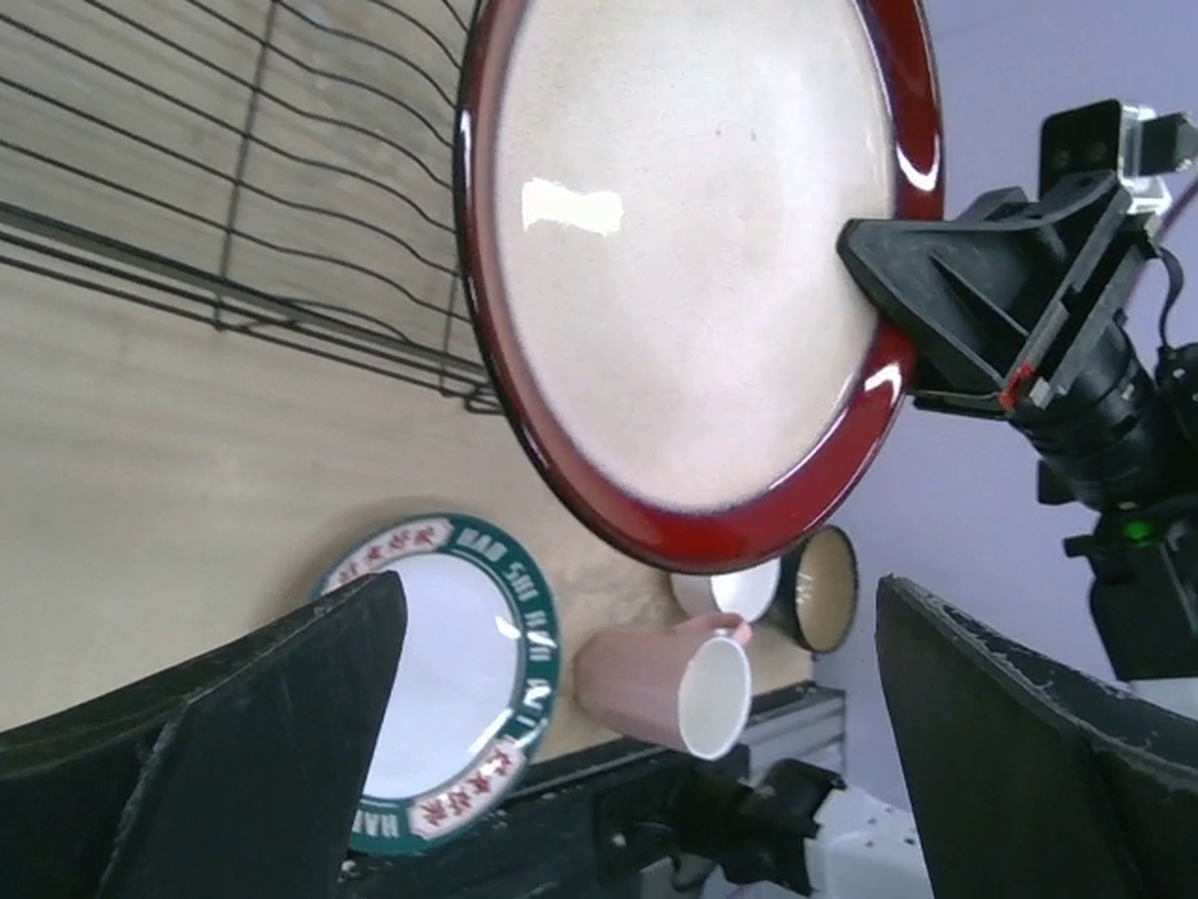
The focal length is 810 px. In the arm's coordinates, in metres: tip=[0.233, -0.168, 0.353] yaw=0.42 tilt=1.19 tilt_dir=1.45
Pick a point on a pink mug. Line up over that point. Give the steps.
Pink mug: pixel (663, 682)
Where the gripper would land: (56, 542)
Error right in the picture ≈ 0.313 m
Error up in the picture ≈ -0.096 m
Picture right, in the arm's axes = (cos(yaw), sin(yaw)) = (cos(0.42), sin(0.42)) = (0.913, 0.408)
Picture up, in the arm's axes = (-sin(yaw), cos(yaw)) = (-0.408, 0.913)
Move = error right × picture right + error up × picture up = 0.313 × (0.913, 0.408) + (-0.096) × (-0.408, 0.913) = (0.325, 0.040) m
Target = tip + move = (0.233, -0.168) + (0.325, 0.040) = (0.558, -0.128) m
Distance to move = √(0.325² + 0.040²) = 0.327 m
Lined up before moving (within 0.02 m)? 0.327 ≥ 0.02, so no
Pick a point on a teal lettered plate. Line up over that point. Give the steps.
Teal lettered plate: pixel (470, 707)
Where the gripper would land: (56, 542)
Error right in the picture ≈ 0.226 m
Error up in the picture ≈ -0.110 m
Picture right, in the arm's axes = (cos(yaw), sin(yaw)) = (cos(0.42), sin(0.42)) = (0.913, 0.408)
Picture up, in the arm's axes = (-sin(yaw), cos(yaw)) = (-0.408, 0.913)
Move = error right × picture right + error up × picture up = 0.226 × (0.913, 0.408) + (-0.110) × (-0.408, 0.913) = (0.251, -0.008) m
Target = tip + move = (0.233, -0.168) + (0.251, -0.008) = (0.484, -0.176) m
Distance to move = √(0.251² + (-0.008)²) = 0.251 m
Lined up before moving (within 0.02 m)? 0.251 ≥ 0.02, so no
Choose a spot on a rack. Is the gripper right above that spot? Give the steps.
Rack: pixel (173, 150)
Where the gripper would land: (56, 542)
Error right in the picture ≈ 0.035 m
Error up in the picture ≈ 0.194 m
Picture right, in the arm's axes = (cos(yaw), sin(yaw)) = (cos(0.42), sin(0.42)) = (0.913, 0.408)
Picture up, in the arm's axes = (-sin(yaw), cos(yaw)) = (-0.408, 0.913)
Move = error right × picture right + error up × picture up = 0.035 × (0.913, 0.408) + 0.194 × (-0.408, 0.913) = (-0.047, 0.191) m
Target = tip + move = (0.233, -0.168) + (-0.047, 0.191) = (0.186, 0.023) m
Distance to move = √((-0.047)² + 0.191²) = 0.197 m
Lined up (within 0.02 m)? 0.197 ≥ 0.02, so no
